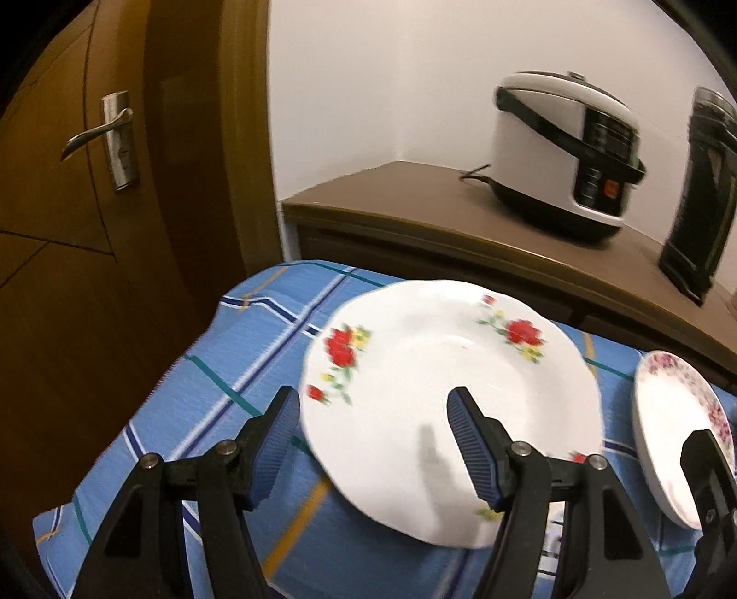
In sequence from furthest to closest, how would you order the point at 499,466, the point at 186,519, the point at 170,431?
the point at 170,431 → the point at 186,519 → the point at 499,466

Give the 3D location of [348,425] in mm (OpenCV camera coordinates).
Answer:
(-11, 53, 132)

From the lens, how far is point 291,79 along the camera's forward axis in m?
0.24

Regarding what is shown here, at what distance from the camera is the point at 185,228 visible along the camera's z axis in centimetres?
32.3

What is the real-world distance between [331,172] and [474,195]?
22.1 centimetres

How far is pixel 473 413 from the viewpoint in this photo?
0.306 feet

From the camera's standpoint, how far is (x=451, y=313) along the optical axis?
19.6 cm

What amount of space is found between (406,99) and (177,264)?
586 millimetres

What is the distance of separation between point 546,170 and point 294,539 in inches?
14.78

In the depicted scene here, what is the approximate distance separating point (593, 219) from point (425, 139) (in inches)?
17.70

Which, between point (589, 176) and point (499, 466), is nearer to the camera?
point (499, 466)

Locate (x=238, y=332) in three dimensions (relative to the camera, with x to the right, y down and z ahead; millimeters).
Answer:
(-103, 12, 203)

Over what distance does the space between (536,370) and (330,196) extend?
302 millimetres

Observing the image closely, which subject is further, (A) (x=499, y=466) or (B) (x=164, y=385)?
(B) (x=164, y=385)

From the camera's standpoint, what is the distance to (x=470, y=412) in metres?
0.09

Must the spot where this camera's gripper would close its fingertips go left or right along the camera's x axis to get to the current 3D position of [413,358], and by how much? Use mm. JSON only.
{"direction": "right", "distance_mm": 29}

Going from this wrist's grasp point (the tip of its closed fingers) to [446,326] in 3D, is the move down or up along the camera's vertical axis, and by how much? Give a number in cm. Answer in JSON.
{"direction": "up", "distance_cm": 2.8}

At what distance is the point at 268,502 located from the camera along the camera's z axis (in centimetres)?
11.5

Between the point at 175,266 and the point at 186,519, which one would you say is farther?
the point at 175,266

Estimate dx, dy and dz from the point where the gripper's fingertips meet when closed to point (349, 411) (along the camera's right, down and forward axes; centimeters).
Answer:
(-1.1, 1.4, 0.9)

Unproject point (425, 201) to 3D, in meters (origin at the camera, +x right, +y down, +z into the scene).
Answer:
(0.069, -0.147, 0.334)

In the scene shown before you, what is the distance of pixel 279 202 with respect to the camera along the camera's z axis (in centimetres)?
32.2

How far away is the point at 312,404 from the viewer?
5.09 inches

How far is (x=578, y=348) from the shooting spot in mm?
197

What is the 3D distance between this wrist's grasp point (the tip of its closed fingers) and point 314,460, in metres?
0.05

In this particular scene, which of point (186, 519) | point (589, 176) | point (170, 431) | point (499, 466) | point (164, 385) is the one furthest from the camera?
point (589, 176)

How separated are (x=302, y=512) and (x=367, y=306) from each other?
12.9 cm
